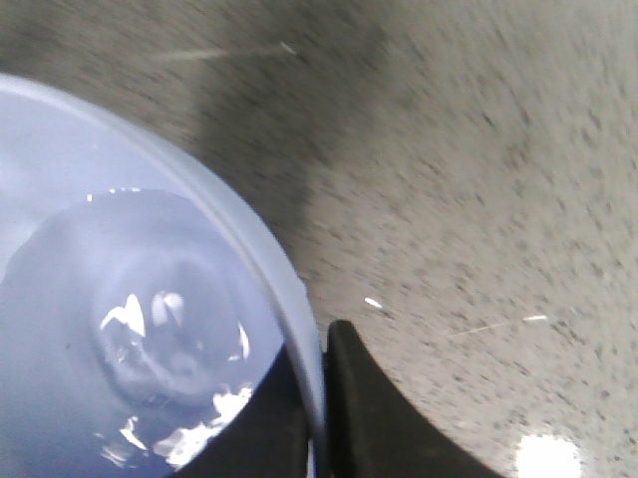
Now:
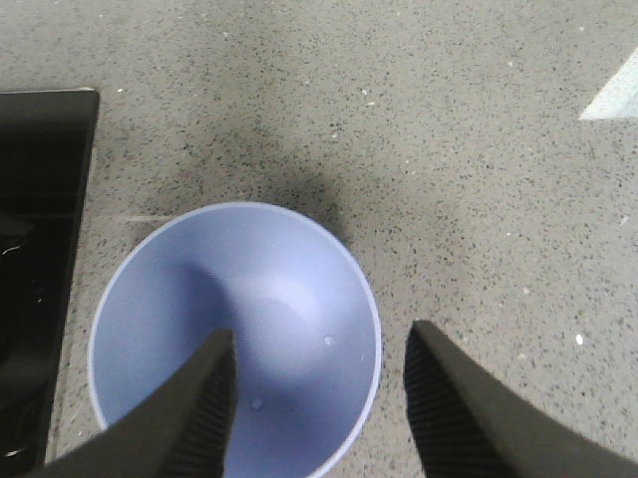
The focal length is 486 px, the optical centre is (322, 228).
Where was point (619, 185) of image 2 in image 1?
out of view
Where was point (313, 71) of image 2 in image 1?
out of view
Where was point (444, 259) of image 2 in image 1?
[582, 139]
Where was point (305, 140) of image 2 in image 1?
out of view
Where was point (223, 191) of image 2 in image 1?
[207, 24]
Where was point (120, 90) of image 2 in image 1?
out of view
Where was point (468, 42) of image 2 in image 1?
out of view
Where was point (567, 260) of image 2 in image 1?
out of view
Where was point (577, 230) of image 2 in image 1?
out of view
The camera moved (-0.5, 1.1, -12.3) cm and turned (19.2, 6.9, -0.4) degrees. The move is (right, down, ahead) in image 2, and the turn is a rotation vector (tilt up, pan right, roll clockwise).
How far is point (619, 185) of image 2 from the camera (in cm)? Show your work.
In image 1: out of view, so can't triangulate
Depth: about 32.1 cm
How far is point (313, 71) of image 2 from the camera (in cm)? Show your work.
In image 1: out of view, so can't triangulate
Depth: about 36.5 cm
